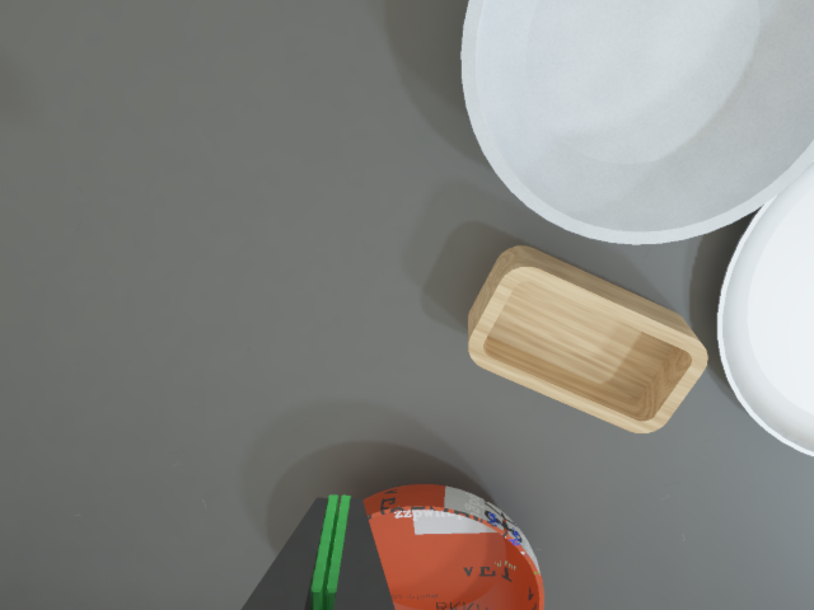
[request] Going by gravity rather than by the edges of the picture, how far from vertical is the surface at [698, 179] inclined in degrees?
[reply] 43
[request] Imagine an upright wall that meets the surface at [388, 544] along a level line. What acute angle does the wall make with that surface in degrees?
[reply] 90
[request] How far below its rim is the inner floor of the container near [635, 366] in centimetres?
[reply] 1.7
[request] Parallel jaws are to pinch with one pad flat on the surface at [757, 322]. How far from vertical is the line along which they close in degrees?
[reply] 0
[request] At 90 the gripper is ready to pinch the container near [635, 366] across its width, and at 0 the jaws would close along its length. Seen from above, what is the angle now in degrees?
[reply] 22
